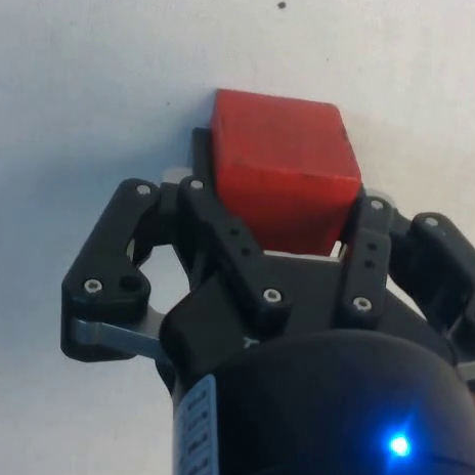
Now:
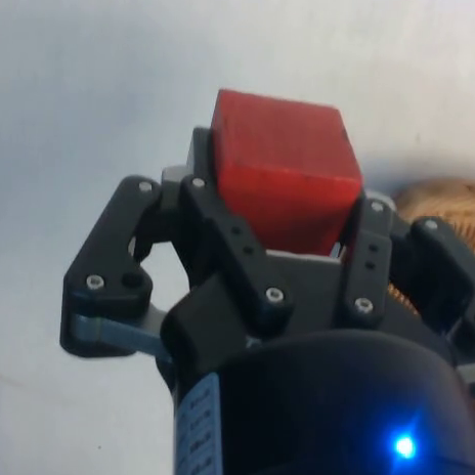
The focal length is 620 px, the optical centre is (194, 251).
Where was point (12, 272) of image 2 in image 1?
out of view
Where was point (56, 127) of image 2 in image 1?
[18, 338]
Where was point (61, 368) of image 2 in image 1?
out of view
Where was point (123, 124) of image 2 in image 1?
hidden
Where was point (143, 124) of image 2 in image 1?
hidden
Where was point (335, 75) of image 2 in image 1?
hidden
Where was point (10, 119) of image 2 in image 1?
out of view
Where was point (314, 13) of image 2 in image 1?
hidden
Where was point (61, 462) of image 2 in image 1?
out of view
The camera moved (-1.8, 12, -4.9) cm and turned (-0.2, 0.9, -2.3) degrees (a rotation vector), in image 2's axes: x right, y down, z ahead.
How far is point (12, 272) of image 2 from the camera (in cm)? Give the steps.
In image 1: out of view, so can't triangulate
Estimated depth ≈ 47.9 cm
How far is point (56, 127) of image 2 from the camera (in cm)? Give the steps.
In image 1: (18, 338)
Lens distortion: small
Without the rotation = (18, 338) rotated by (0.2, -0.9, 2.3) degrees = (4, 329)
Shift in y = 329 - 127 = 202 px
Pixels from centre = 329 - 251 = 78 px
Depth = (focal length × move down - pixels from centre × move ahead) / shift = (620 × 12 - 78 × (-4.9)) / 202 = (7440 - (-382.2)) / 202 = 7822.2 / 202 = 38.7 cm
